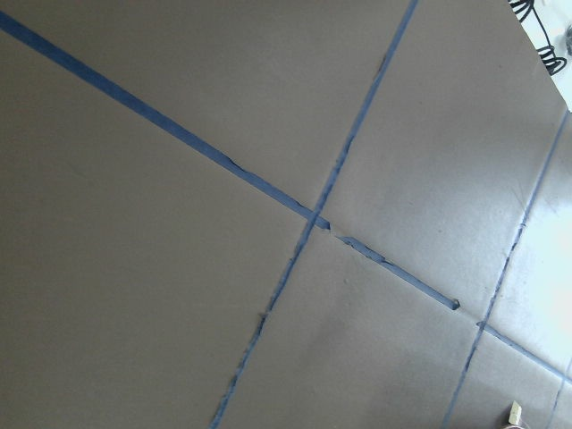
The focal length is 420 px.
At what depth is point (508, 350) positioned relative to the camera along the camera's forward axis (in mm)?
701

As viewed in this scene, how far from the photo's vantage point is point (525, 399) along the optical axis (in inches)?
30.30

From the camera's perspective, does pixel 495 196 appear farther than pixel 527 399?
No

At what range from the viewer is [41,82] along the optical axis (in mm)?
275

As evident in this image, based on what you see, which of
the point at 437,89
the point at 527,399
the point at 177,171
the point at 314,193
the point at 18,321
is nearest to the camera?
the point at 18,321

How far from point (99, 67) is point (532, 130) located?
2.055 ft

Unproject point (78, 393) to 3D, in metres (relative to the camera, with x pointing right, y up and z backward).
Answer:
(-0.158, -0.134, -0.315)

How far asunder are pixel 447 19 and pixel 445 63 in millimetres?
51

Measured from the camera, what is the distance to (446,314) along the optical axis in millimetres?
581

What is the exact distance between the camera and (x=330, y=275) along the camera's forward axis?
0.446 m

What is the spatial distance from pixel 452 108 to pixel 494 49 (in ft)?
0.389

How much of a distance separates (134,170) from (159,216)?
0.135 ft

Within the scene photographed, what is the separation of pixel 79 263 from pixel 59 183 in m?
0.059

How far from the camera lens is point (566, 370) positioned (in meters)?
0.865

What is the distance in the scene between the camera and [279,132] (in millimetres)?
385

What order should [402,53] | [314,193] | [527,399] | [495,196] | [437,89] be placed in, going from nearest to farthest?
[314,193]
[402,53]
[437,89]
[495,196]
[527,399]

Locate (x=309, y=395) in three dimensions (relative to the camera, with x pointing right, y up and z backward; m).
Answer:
(0.025, -0.194, -0.452)

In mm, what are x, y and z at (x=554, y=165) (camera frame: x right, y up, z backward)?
(457, 87, -707)

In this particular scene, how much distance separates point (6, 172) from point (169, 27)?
0.511ft

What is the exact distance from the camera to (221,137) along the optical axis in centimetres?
35.3

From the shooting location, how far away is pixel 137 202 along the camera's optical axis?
0.321m

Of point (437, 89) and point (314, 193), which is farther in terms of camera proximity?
point (437, 89)
